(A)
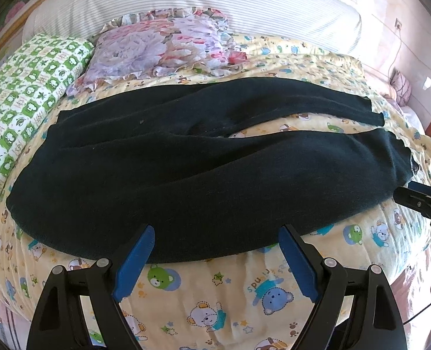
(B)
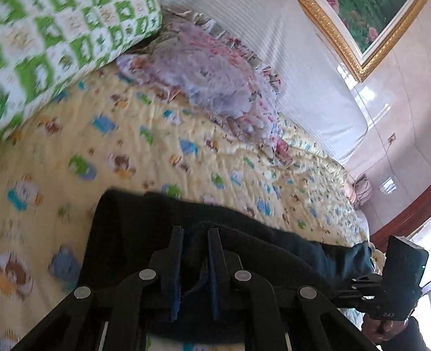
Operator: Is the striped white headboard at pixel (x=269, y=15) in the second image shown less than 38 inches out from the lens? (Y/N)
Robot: Y.
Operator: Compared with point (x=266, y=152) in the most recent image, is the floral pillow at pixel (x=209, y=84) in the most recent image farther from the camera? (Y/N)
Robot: N.
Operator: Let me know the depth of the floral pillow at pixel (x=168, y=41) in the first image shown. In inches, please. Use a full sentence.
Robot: The floral pillow at pixel (x=168, y=41) in the first image shown appears at a camera distance of 12.9 inches.
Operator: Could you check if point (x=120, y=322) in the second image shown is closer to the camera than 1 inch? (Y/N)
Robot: N.
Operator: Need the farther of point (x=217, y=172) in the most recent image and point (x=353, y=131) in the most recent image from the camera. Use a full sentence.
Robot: Comparing point (x=217, y=172) in the most recent image with point (x=353, y=131) in the most recent image, the object at greater depth is point (x=353, y=131) in the most recent image.
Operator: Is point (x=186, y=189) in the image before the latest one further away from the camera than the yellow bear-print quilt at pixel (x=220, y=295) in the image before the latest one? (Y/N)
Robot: Y.
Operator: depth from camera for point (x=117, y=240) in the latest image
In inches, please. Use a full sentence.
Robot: The range from the camera to point (x=117, y=240) in the latest image is 5.2 inches.
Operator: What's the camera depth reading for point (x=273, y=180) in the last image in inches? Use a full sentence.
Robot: Looking through the camera, point (x=273, y=180) in the last image is about 17.0 inches away.
